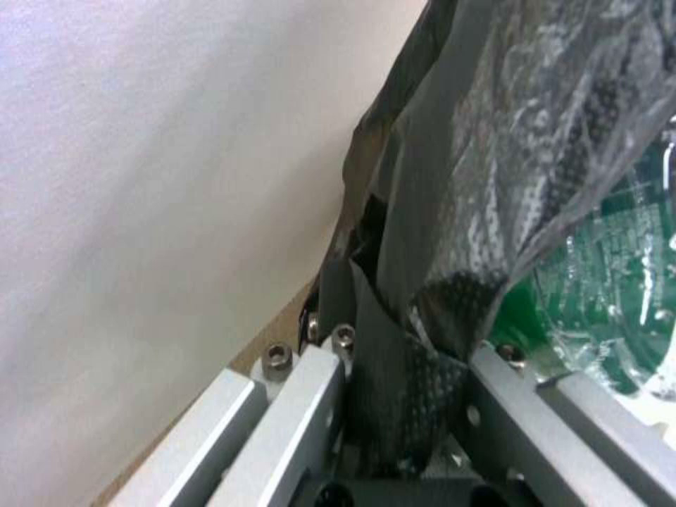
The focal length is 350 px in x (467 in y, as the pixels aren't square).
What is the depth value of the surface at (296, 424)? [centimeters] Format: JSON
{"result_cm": 7.1}
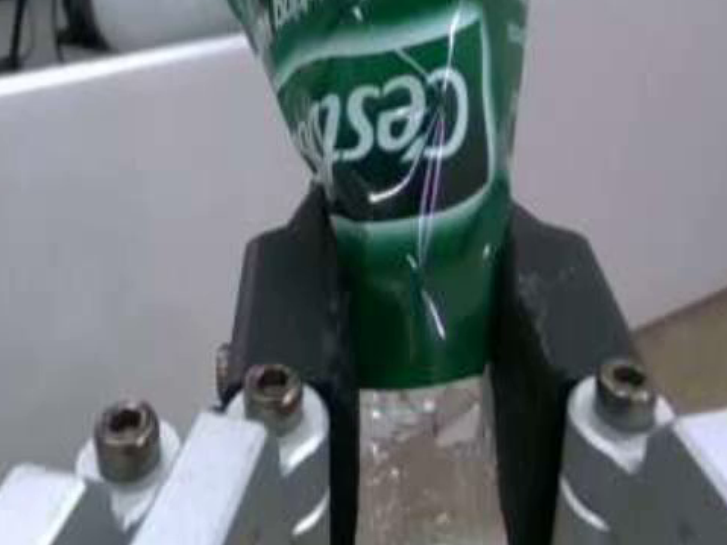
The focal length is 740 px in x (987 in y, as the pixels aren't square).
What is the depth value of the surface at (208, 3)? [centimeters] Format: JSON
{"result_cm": 107.3}
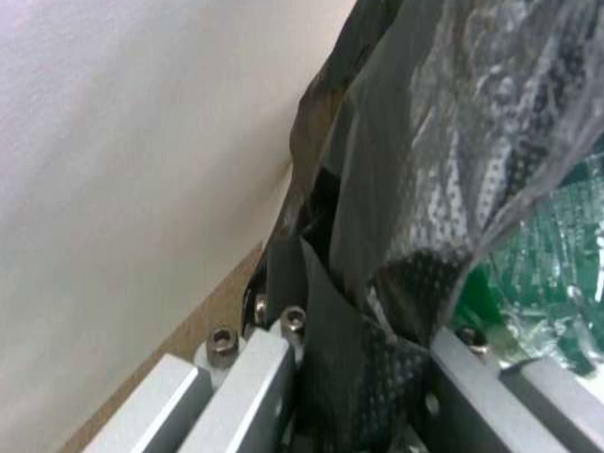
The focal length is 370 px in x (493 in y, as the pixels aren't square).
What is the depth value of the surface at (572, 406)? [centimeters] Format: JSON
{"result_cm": 7.2}
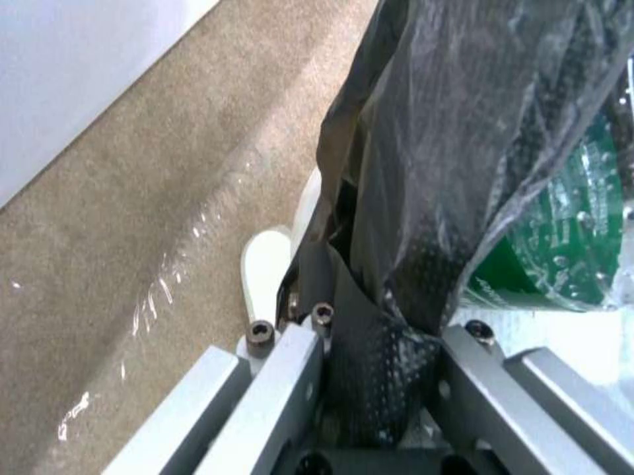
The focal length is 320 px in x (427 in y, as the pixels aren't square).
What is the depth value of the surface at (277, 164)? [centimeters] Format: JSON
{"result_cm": 49.0}
